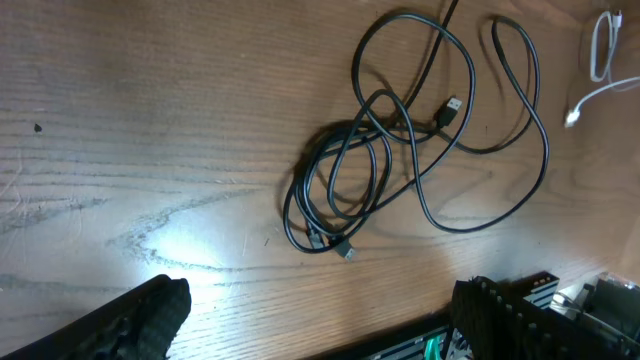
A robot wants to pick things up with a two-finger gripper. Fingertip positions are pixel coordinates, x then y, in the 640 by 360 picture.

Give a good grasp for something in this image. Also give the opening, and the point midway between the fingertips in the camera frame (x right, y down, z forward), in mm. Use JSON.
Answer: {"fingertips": [[511, 119], [530, 93]], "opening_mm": 42, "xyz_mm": [240, -90, 390]}

